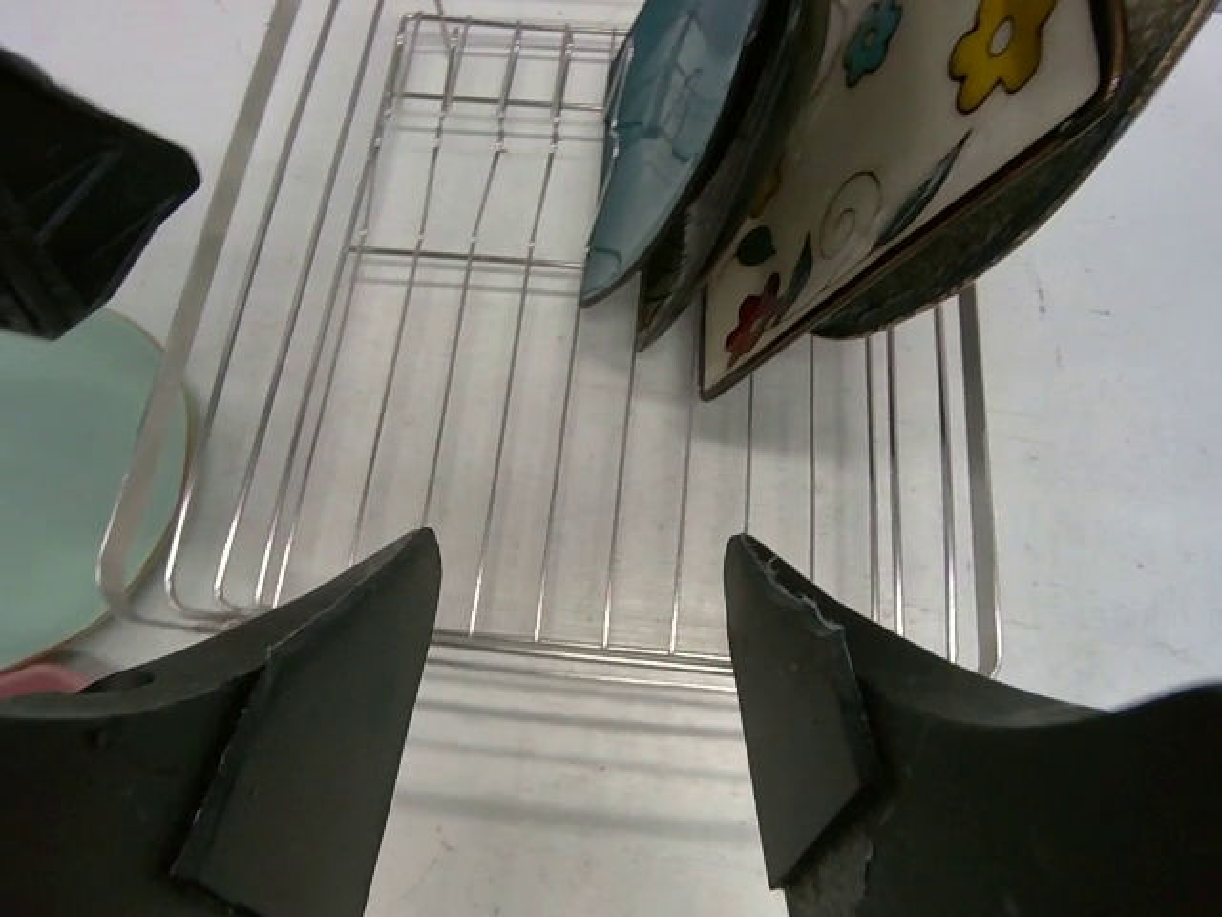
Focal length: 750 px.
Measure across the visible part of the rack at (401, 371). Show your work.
True span ≈ 37.3 cm
Edges: (182, 304), (981, 394)
Span in the image = sqrt((981 - 182)^2 + (394 - 304)^2) = 804 px
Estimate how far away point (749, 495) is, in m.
0.374
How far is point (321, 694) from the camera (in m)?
0.091
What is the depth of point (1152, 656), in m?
0.345
